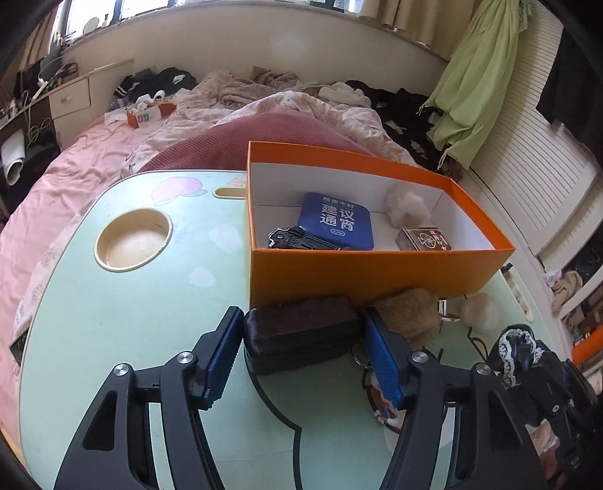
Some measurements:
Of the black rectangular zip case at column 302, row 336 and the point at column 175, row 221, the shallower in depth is the black rectangular zip case at column 302, row 336.
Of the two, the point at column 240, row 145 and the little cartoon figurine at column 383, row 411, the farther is the point at column 240, row 145.
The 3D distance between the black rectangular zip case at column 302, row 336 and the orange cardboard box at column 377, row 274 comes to 5 centimeters.
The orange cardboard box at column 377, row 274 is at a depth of 11 centimeters.
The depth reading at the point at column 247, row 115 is 46 centimeters.
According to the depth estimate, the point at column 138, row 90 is 73 centimeters from the camera.
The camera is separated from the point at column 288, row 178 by 20 centimeters.
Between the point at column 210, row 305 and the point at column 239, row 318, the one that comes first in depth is the point at column 239, row 318.
